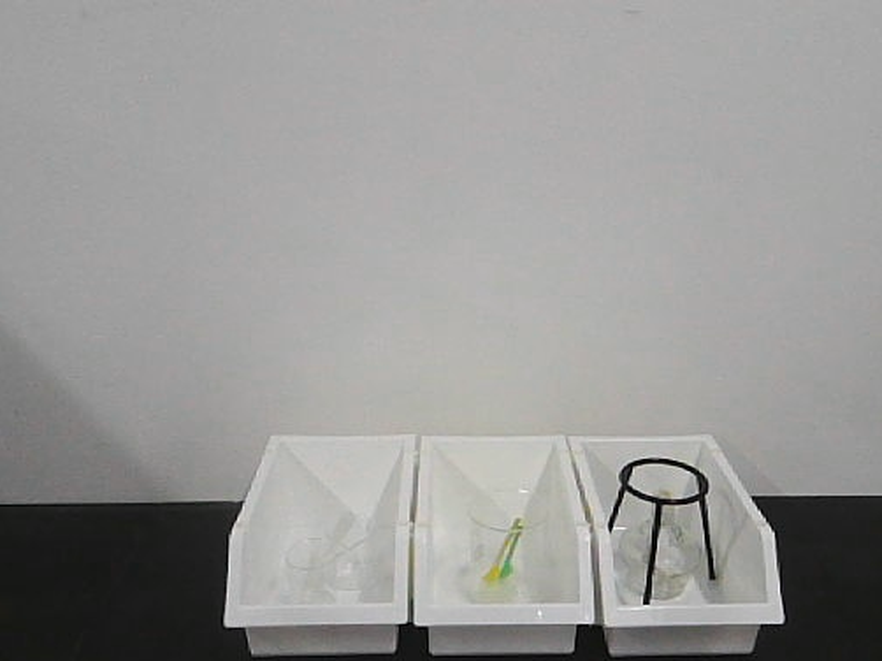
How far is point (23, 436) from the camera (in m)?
0.98
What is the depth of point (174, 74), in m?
0.83
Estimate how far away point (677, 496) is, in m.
0.93
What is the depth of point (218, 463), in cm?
99.2
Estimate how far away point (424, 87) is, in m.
0.83
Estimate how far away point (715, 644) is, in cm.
77.2
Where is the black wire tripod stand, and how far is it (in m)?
(645, 461), 0.914 m
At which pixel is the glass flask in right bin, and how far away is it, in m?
(677, 572), 0.858 m
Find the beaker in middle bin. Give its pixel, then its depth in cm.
(498, 531), 93.6 cm
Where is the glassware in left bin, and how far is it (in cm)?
(317, 568), 87.5 cm
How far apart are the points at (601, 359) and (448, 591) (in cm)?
30.2
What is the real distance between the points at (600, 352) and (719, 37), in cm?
32.9
